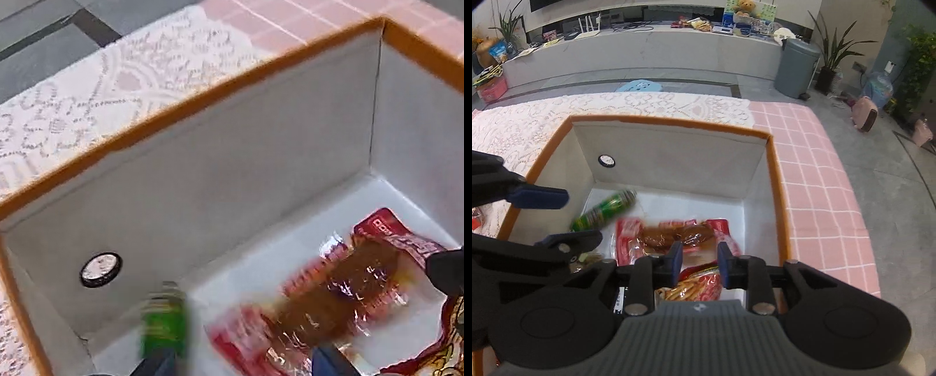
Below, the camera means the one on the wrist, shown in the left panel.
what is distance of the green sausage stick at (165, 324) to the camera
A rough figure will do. 10 inches
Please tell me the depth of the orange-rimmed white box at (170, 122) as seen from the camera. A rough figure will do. 8 inches
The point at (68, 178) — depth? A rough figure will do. 8 inches
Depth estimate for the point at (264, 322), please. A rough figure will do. 10 inches
